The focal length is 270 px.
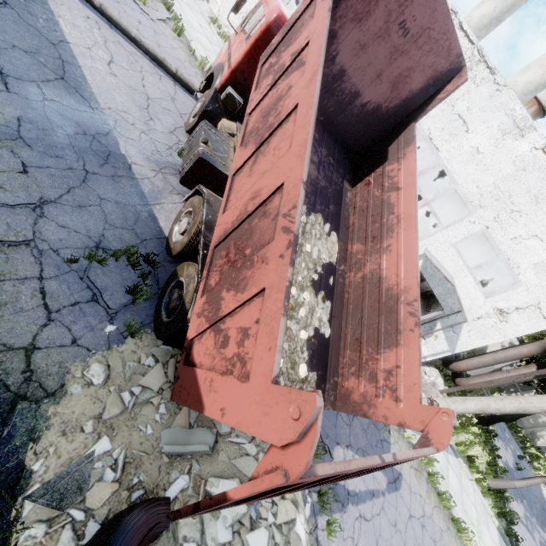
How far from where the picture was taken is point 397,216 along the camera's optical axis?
520 cm

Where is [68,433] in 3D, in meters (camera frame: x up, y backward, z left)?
(-1.86, -3.15, 2.36)

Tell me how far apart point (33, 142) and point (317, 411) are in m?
5.86

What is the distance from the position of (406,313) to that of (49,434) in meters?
5.00

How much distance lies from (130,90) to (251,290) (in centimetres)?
730

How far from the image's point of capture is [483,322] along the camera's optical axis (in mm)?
11688

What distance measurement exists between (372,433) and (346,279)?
519 cm

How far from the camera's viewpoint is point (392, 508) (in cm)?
694

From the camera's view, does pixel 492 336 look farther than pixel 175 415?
Yes

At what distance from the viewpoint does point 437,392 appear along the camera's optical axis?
11.8 metres

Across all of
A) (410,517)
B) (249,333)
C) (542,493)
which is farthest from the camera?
(542,493)

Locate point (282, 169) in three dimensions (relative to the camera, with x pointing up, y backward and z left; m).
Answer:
(1.11, -2.91, -0.10)

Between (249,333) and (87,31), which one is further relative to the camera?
(87,31)

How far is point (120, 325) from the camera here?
4168 mm

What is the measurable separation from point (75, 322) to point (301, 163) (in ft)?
11.9

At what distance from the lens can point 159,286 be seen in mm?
4961

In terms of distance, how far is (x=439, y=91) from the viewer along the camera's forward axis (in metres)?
5.52

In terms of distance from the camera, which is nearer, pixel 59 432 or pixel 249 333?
pixel 249 333

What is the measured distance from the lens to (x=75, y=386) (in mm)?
3389

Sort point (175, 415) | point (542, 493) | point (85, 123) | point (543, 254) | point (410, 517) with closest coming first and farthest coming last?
point (175, 415)
point (85, 123)
point (410, 517)
point (543, 254)
point (542, 493)

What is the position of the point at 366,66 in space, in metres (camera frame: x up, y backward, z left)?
(3.84, -5.06, -1.73)

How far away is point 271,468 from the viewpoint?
5.95ft

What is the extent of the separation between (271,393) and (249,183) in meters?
2.48
